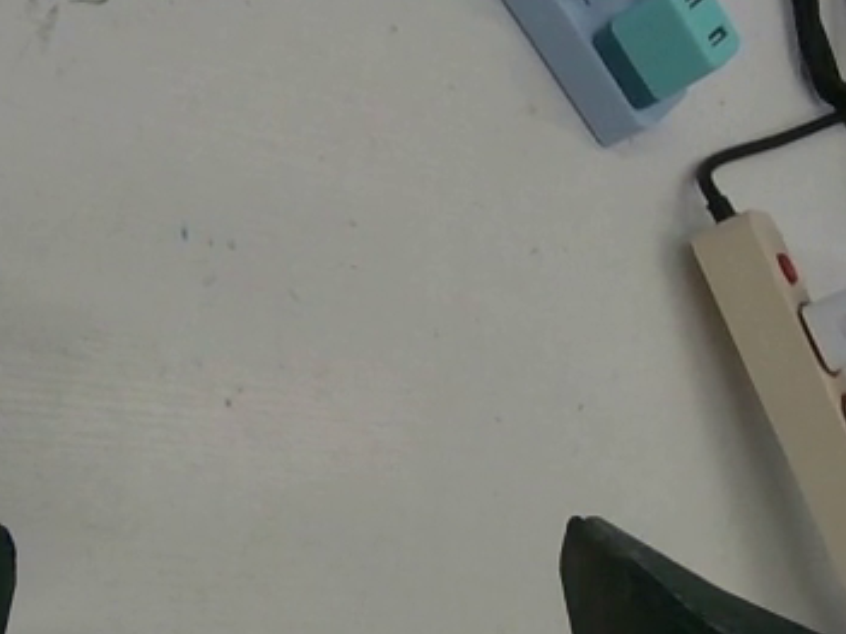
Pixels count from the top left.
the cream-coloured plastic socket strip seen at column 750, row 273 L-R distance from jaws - 7.6 inches right
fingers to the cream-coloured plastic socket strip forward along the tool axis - 9.2 inches
